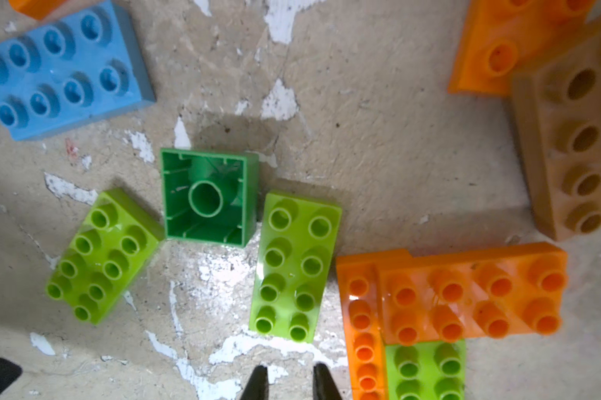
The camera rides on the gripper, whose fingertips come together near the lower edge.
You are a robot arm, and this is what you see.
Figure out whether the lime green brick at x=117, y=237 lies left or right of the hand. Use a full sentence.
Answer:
Relative to the end effector, the lime green brick at x=117, y=237 falls on the left.
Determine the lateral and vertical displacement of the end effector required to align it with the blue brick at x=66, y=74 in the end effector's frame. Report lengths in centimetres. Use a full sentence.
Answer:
To center the blue brick at x=66, y=74 on the tool axis, the gripper moves 8.6 cm left and 9.3 cm up.
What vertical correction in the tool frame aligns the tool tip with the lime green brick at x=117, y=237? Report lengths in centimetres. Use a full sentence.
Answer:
In tool coordinates, the vertical delta from the gripper's pointing axis to the lime green brick at x=117, y=237 is 3.2 cm up.
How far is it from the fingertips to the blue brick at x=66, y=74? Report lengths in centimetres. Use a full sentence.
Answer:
The blue brick at x=66, y=74 is located 13.7 cm from the end effector's fingertips.
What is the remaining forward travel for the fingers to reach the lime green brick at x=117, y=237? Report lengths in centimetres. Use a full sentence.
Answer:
The approach depth from the fingertips to the lime green brick at x=117, y=237 is about 4.3 cm.
